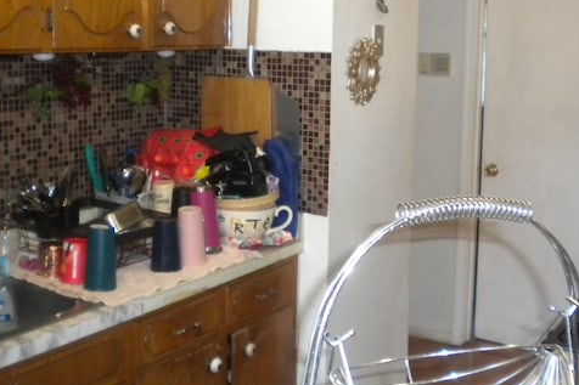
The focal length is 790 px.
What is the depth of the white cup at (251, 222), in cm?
253.1
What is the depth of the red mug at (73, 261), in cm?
210.4
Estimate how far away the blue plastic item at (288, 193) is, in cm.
264.8
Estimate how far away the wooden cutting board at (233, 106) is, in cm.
280.7
